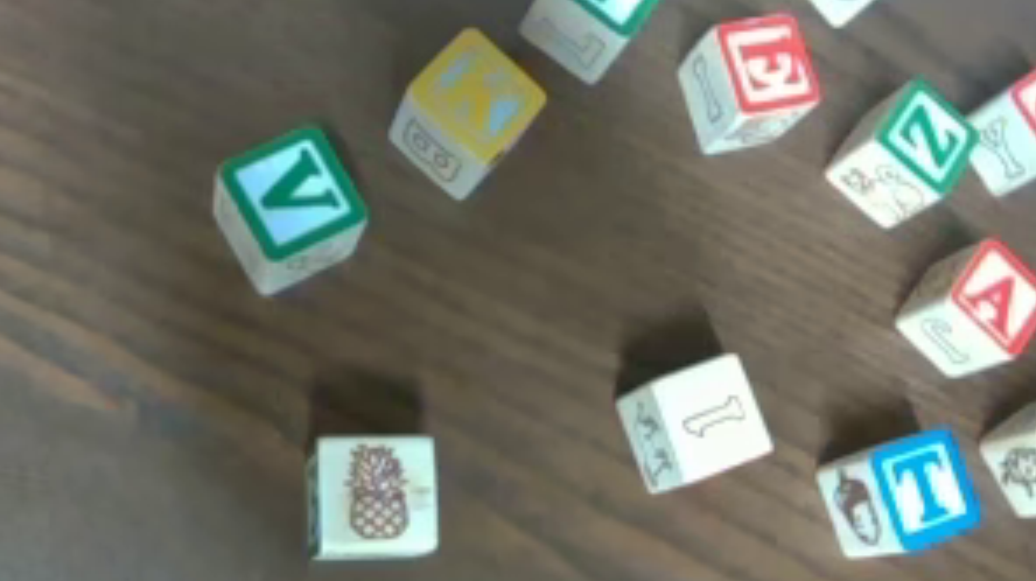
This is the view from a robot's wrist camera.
> What gripper opening do I need for the yellow-faced cube seen at (470,106) (cm)? Answer in JSON.
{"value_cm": 4.0}
> I'm about to grab the white picture cube seen at (694,425). How wide is it (cm)? Answer in JSON.
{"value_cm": 3.7}
> Need depth of the yellow-faced cube seen at (470,106) from the camera. (in cm) Answer in JSON.
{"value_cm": 31.7}
